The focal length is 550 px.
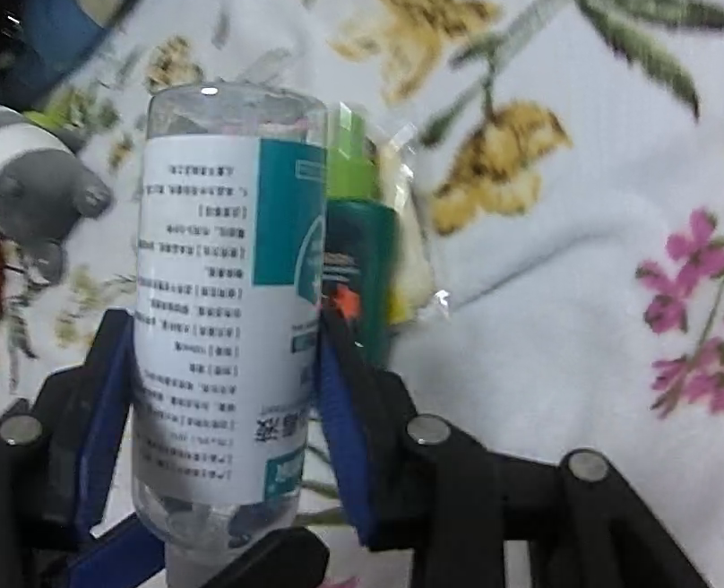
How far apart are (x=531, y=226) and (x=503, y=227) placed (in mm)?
15

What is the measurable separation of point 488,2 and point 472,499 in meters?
0.302

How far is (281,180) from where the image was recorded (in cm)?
9.7

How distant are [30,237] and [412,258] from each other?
41.3 cm

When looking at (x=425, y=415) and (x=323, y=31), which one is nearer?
(x=425, y=415)

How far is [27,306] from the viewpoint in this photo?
50.6cm

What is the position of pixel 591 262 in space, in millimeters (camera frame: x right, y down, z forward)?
(102, -9, 227)

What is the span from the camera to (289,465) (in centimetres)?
11.1

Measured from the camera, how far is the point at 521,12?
0.277 m

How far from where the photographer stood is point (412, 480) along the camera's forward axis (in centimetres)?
8.3

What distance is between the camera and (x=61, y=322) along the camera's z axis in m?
0.446

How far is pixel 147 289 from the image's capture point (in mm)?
100

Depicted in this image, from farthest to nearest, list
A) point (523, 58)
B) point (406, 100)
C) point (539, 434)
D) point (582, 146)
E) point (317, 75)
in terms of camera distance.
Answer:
1. point (317, 75)
2. point (406, 100)
3. point (523, 58)
4. point (582, 146)
5. point (539, 434)

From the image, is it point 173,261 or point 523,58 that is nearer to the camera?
point 173,261

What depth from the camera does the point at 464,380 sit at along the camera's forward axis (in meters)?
0.247

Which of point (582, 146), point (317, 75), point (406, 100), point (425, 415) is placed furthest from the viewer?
point (317, 75)

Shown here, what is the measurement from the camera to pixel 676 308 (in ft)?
0.657

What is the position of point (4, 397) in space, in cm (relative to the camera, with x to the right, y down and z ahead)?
(-35.6, 12.4, 47.8)

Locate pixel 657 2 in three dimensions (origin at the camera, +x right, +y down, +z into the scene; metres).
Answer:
(0.164, -0.135, 0.228)

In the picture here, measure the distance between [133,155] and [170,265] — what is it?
448 mm

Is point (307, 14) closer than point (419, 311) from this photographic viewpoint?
No

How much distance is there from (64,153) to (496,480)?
55.0 centimetres

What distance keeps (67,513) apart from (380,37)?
1.125 ft
